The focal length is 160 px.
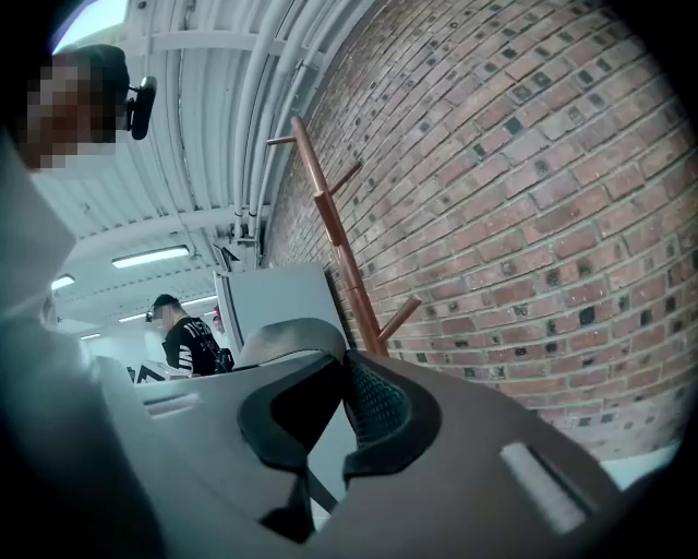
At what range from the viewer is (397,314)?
22.2 centimetres

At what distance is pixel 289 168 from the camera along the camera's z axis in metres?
1.223

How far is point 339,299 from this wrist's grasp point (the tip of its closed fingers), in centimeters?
85.4

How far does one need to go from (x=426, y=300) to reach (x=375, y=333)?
0.346m

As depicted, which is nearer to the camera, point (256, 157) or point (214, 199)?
point (256, 157)

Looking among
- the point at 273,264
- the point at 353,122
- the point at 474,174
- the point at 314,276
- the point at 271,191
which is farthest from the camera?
the point at 273,264

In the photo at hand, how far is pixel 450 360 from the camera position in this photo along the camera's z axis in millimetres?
465

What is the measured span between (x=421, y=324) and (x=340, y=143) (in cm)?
87.7

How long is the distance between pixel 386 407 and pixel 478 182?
0.489m

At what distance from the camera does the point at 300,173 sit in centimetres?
106.6

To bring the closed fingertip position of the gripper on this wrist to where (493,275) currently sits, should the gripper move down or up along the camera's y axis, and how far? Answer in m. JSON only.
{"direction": "up", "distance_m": 0.049}

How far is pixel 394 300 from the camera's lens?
2.054 ft

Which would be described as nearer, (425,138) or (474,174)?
(474,174)

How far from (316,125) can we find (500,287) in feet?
3.970

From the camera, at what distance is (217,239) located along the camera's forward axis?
2269 mm

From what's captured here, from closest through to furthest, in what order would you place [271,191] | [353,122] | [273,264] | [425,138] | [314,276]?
[425,138] < [353,122] < [314,276] < [271,191] < [273,264]

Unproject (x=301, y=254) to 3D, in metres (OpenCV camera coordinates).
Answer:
(-0.395, -0.157, 1.298)

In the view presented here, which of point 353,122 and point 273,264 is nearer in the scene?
point 353,122

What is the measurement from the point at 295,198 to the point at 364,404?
1396 mm

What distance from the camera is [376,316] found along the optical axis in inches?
28.60

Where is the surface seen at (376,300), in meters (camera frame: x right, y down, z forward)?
(0.118, 0.116, 0.705)

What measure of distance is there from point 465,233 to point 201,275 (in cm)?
451.7

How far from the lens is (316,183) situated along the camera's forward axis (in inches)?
11.29

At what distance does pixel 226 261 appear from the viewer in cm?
258.6

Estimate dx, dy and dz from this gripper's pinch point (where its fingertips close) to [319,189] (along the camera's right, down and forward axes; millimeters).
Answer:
(-51, -211, 177)

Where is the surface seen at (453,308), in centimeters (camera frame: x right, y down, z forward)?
(31.2, 10.3, 44.2)

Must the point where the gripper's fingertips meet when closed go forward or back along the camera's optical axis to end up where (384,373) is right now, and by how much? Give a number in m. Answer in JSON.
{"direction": "back", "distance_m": 0.030}
